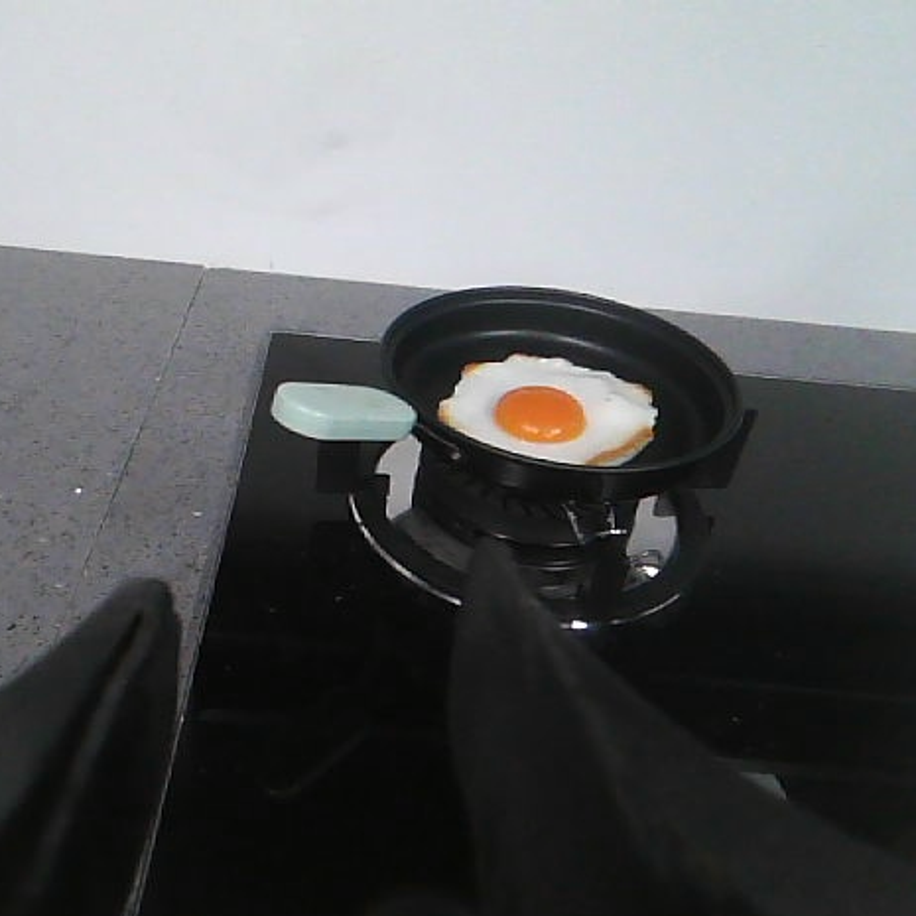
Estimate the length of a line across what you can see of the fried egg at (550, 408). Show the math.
Actual size ≈ 9.1 cm
Endpoints: (453, 391), (653, 427)
Apparent size = √((653 - 453)² + (427 - 391)²) = 203 px
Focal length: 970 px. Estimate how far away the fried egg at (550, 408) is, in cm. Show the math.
Depth = focal length · actual size / apparent size = 970 · 9.1 / 203 = 43.5 cm
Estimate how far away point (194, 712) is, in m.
0.379
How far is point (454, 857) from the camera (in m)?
0.335
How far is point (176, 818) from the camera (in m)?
0.341
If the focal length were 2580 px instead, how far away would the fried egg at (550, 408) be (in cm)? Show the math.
Depth = focal length · actual size / apparent size = 2580 · 9.1 / 203 = 115.7 cm
